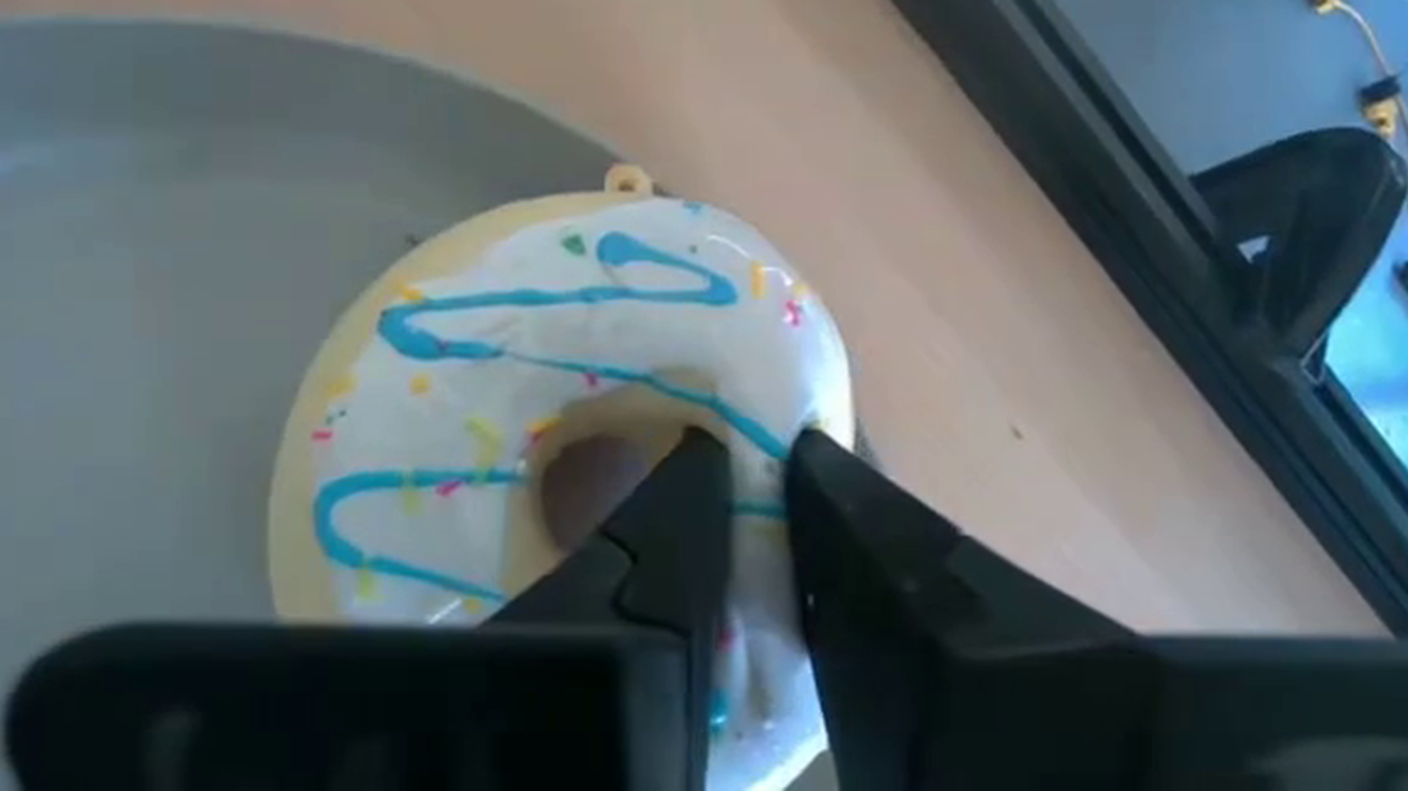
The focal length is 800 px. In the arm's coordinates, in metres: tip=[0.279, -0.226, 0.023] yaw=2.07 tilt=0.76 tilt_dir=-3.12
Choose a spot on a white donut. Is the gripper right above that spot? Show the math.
White donut: pixel (603, 310)
Going straight down, the gripper lands at: (671, 507)
Offset right in the image: about -0.025 m
Offset up in the image: about 0.021 m
Image right, in the arm's axes = (cos(yaw), sin(yaw)) = (cos(2.07), sin(2.07)) = (-0.479, 0.878)
Image up, in the arm's axes = (-sin(yaw), cos(yaw)) = (-0.878, -0.479)
Move = offset right * image right + offset up * image up = -0.025 * (-0.479, 0.878) + 0.021 * (-0.878, -0.479) = (-0.006, -0.032) m
Goal = tip + move = (0.279, -0.226) + (-0.006, -0.032) = (0.273, -0.258) m
Distance to move = sqrt((-0.006)^2 + (-0.032)^2) = 0.033 m
Lined up (within 0.02 m)? 0.033 >= 0.02, so no
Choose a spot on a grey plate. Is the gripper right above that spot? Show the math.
Grey plate: pixel (173, 178)
Going straight down, the gripper lands at: (671, 507)
Offset right in the image: about -0.081 m
Offset up in the image: about 0.042 m
Image right, in the arm's axes = (cos(yaw), sin(yaw)) = (cos(2.07), sin(2.07)) = (-0.479, 0.878)
Image up, in the arm's axes = (-sin(yaw), cos(yaw)) = (-0.878, -0.479)
Move = offset right * image right + offset up * image up = -0.081 * (-0.479, 0.878) + 0.042 * (-0.878, -0.479) = (0.002, -0.091) m
Goal = tip + move = (0.279, -0.226) + (0.002, -0.091) = (0.281, -0.317) m
Distance to move = sqrt(0.002^2 + (-0.091)^2) = 0.091 m
Lined up (within 0.02 m)? 0.091 >= 0.02, so no
